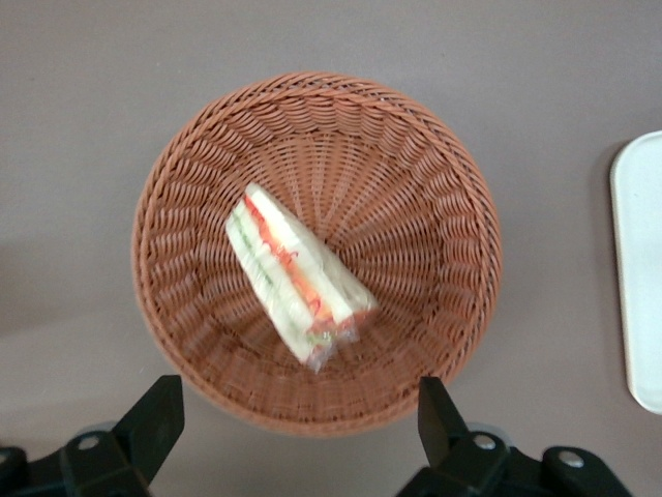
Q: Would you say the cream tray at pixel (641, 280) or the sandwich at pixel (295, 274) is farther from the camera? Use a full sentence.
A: For the cream tray at pixel (641, 280) versus the sandwich at pixel (295, 274), the deeper object is the cream tray.
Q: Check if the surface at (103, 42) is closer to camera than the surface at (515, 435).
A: yep
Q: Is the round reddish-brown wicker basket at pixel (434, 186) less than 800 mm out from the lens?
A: yep
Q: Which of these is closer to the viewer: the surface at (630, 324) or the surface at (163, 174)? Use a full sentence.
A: Of the surface at (630, 324) and the surface at (163, 174), nearest the camera position is the surface at (163, 174).
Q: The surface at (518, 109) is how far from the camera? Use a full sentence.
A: The surface at (518, 109) sits 345 mm from the camera.
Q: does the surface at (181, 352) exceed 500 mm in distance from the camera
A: nope
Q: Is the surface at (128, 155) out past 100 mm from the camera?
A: yep
